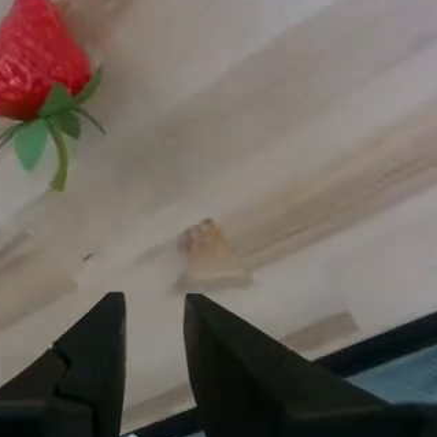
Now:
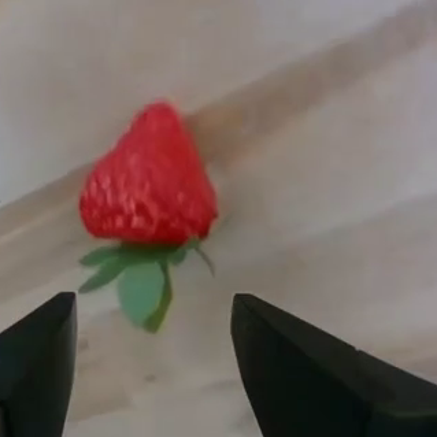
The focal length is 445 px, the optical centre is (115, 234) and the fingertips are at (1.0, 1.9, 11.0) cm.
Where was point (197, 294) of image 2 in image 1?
[106, 165]
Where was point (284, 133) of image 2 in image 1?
[142, 2]
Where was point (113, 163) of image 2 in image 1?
out of view
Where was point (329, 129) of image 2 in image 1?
out of view
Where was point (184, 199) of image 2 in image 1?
[51, 59]
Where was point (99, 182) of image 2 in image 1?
out of view
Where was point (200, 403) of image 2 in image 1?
[137, 274]
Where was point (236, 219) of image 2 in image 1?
[122, 92]
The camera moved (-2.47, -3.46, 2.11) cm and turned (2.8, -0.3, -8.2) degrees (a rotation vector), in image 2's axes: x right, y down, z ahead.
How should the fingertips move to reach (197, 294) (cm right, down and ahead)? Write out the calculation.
Match in image 1: (106, 165)
Lens distortion: small
With the camera's turn undone = (106, 165) rotated by (-2.8, 0.3, 8.2) degrees = (117, 187)
Shift in y = 187 − 294 = -107 px
Pixels from centre = 187 − 234 = -47 px
Depth = (focal length × move down − pixels from centre × move ahead) ÷ shift = (445 × (-3.46) − (-47) × 2.11) ÷ (-107) = (-1539.7 − (-99.17)) ÷ (-107) = -1440.53 ÷ (-107) = 13.5 cm
Right of the camera = (x − centre x) × depth ÷ focal length = (197 − 115) × 13.5 ÷ 445 = 2.5 cm
Down from the camera = (y − centre y) × depth ÷ focal length = (294 − 234) × 13.5 ÷ 445 = 1.8 cm
Offset = (right, down, depth) − fingertips = (2.5, 1.8, 13.5) − (1.0, 1.9, 11.0) = (1.5, -0.1, 2.5) cm
Is that point where the fingertips would close? no
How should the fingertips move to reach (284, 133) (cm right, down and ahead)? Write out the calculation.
Match in image 1: (142, 2)
Lens distortion: small
With the camera's turn undone = (142, 2) rotated by (-2.8, 0.3, 8.2) degrees = (174, 35)
Shift in x = 174 − 284 = -110 px
Pixels from centre = 174 − 115 = 59 px
Depth = (focal length × move right − pixels from centre × move ahead) ÷ shift = (445 × (-2.47) − 59 × 2.11) ÷ (-110) = (-1099.15 − 124.49) ÷ (-110) = -1223.64 ÷ (-110) = 11.1 cm
Right of the camera = (x − centre x) × depth ÷ focal length = (284 − 115) × 11.1 ÷ 445 = 4.2 cm
Down from the camera = (y − centre y) × depth ÷ focal length = (133 − 234) × 11.1 ÷ 445 = -2.5 cm
Offset = (right, down, depth) − fingertips = (4.2, -2.5, 11.1) − (1.0, 1.9, 11.0) = (3.2, -4.4, 0.1) cm
Is that point where the fingertips would close? no
